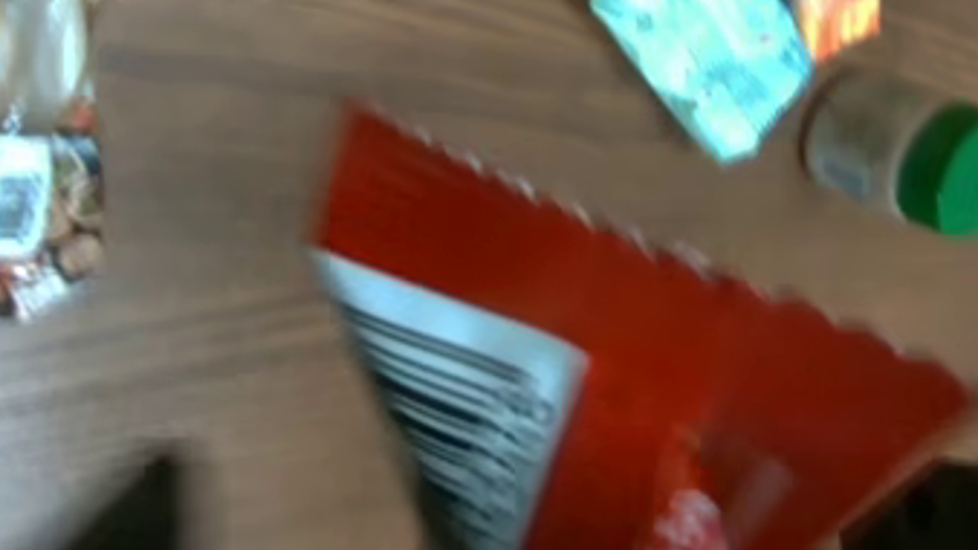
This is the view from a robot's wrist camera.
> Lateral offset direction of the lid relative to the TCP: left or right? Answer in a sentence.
With respect to the fingers, the lid is located on the right.
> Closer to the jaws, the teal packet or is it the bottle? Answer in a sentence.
The hand is nearer to either the teal packet or the bottle, and that one is the teal packet.
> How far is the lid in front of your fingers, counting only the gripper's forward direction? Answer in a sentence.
The along-axis distance from the fingertips to the lid works out to 33.4 cm.
